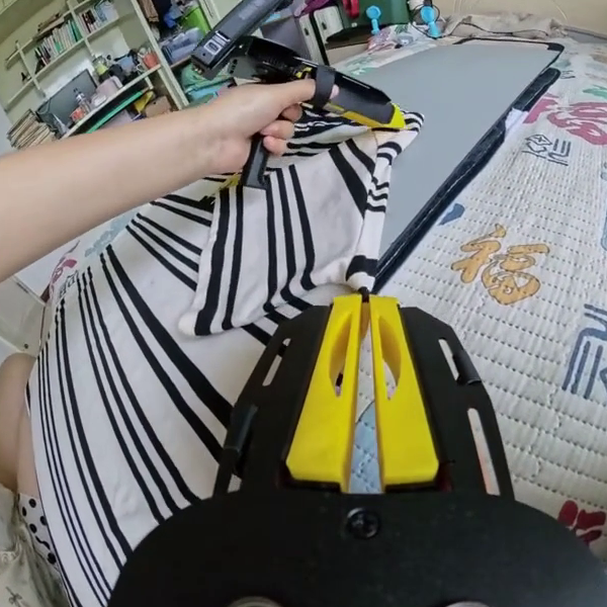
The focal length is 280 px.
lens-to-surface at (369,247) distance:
11.2 in
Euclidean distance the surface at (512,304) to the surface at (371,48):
84.6 in
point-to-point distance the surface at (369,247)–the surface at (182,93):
138.5 in
